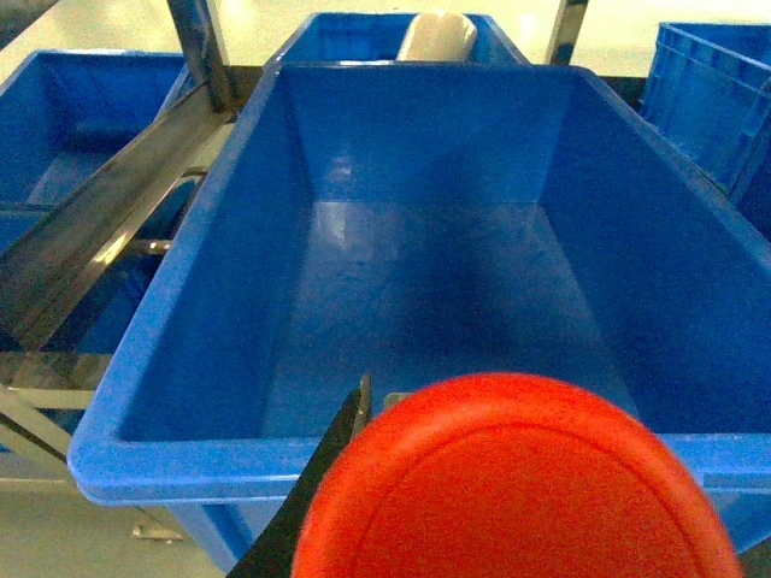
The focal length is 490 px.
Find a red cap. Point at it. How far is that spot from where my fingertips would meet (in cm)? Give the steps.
Where the fingertips would meet: at (438, 409), depth: about 10.0 cm
Red cap: at (494, 475), depth: about 6.2 cm
Ahead = object depth - fingertip depth = 6.2 - 10.0 = -3.8 cm
Right of the fingertips: about 0.4 cm
Down from the fingertips: about 0.0 cm
Distance = sqrt(ahead^2 + right^2 + down^2) = sqrt((-3.8)^2 + 0.4^2 + 0.0^2) = 3.8 cm
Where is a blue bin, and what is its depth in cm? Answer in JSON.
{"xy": [416, 225], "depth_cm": 60.4}
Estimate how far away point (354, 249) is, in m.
0.567
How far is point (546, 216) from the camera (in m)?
0.614
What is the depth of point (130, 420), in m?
0.196
